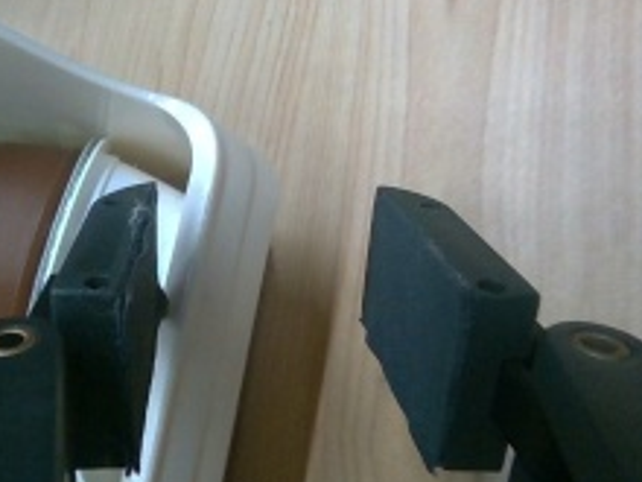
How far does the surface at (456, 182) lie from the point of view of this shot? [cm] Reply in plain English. 14.5 cm from the camera.
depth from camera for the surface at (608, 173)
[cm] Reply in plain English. It's roughly 12.6 cm from the lens.
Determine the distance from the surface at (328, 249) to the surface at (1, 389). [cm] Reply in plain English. Around 11.0 cm, point to point.
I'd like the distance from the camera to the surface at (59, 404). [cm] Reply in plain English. It's about 5.9 cm away.
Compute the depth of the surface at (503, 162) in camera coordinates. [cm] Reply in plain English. I'd say 14.0 cm.
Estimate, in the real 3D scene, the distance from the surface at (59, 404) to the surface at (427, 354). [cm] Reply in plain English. 4.8 cm or so.
